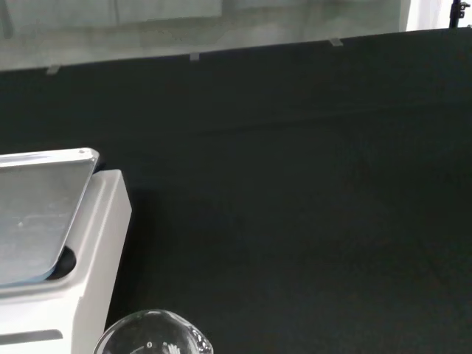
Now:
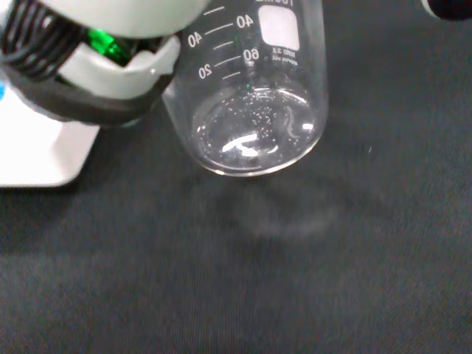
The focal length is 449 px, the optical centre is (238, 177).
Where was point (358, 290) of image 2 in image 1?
out of view
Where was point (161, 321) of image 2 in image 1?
out of view
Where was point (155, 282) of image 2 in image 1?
out of view
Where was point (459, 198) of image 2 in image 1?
out of view
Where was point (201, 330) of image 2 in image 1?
out of view
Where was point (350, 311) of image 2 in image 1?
out of view
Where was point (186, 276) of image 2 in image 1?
out of view
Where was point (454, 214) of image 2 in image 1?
out of view
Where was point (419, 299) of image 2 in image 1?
out of view
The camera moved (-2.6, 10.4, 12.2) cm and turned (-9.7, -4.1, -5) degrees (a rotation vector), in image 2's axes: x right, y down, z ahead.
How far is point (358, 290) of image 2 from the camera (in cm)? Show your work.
Same point in image 1: out of view, so can't triangulate
Depth ≈ 13.2 cm
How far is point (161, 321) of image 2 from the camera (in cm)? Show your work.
Same point in image 1: out of view, so can't triangulate
Depth ≈ 12.7 cm
